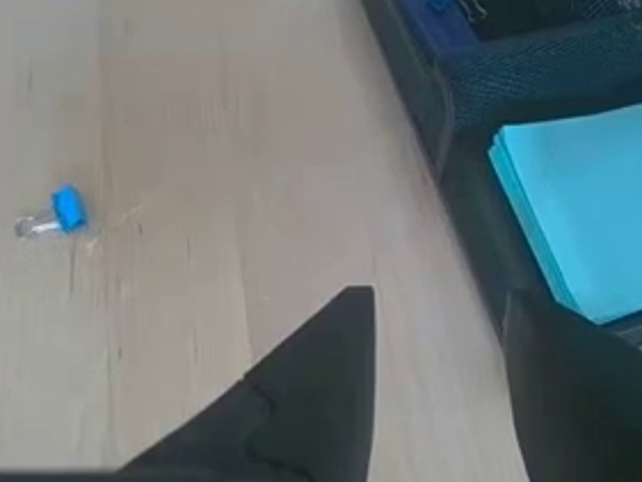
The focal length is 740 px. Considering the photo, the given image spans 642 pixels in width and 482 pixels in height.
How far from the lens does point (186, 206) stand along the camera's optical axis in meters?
0.27

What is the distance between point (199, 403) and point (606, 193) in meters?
0.16

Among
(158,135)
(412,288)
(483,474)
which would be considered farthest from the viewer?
(158,135)

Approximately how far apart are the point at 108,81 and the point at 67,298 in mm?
90

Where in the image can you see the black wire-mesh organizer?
(608, 71)

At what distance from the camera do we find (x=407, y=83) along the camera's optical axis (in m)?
0.28

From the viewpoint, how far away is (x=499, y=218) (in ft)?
0.85

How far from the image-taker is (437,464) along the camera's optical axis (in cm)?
23.5

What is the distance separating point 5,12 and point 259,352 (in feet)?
0.60

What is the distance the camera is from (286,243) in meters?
0.27

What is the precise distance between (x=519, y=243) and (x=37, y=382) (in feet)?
0.55

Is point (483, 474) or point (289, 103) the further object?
point (289, 103)

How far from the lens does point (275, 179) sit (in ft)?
0.91

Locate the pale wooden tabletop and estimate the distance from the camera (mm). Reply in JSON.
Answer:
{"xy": [174, 71], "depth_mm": 298}

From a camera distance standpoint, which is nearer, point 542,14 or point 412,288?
point 412,288

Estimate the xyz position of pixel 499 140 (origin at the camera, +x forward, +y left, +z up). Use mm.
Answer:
(264, -65, 37)

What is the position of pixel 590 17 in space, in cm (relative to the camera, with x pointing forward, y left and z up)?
(27.3, -10.4, 8.6)

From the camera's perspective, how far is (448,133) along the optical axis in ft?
0.86

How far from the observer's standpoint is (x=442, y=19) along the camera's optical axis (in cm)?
29.6
